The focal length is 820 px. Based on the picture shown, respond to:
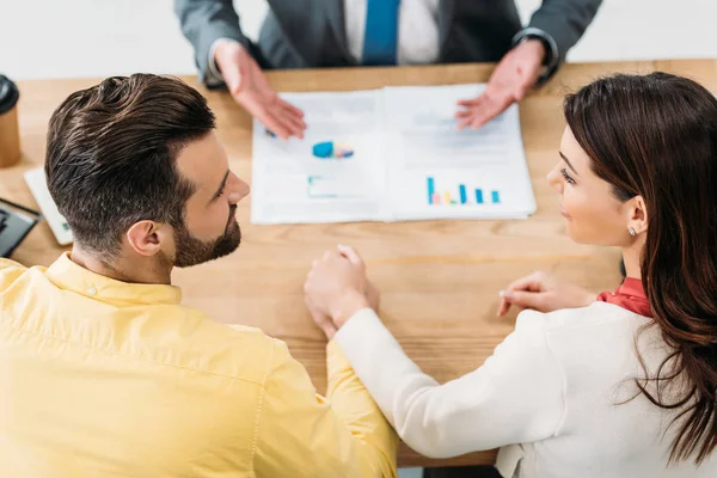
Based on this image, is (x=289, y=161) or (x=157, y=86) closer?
(x=157, y=86)

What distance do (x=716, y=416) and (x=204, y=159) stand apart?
744 mm

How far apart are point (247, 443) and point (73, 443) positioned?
0.21 m

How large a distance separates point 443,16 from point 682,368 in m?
0.99

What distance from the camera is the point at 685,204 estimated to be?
1.04 meters

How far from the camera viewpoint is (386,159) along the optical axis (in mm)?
1552

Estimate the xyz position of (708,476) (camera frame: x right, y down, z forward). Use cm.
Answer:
(48, 32, 111)

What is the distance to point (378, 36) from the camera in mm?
1806

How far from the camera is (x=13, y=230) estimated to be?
1.40m

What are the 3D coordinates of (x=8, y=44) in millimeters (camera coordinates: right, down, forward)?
(-1244, -691, 2908)

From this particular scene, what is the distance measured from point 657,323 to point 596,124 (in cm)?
28

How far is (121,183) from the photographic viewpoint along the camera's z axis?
0.99 metres

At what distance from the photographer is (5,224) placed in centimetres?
140

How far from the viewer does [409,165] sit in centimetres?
155

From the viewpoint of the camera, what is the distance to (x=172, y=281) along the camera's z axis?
1.39 metres

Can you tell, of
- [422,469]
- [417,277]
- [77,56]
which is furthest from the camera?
[77,56]

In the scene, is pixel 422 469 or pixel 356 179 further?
pixel 422 469

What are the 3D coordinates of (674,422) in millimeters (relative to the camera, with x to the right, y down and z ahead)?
(409, 238, 1059)

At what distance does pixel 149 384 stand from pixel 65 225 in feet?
1.83

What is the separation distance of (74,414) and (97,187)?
27 cm

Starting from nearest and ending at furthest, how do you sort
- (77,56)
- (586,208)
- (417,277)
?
(586,208)
(417,277)
(77,56)

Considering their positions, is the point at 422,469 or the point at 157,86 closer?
the point at 157,86

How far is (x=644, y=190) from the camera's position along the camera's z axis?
106 cm
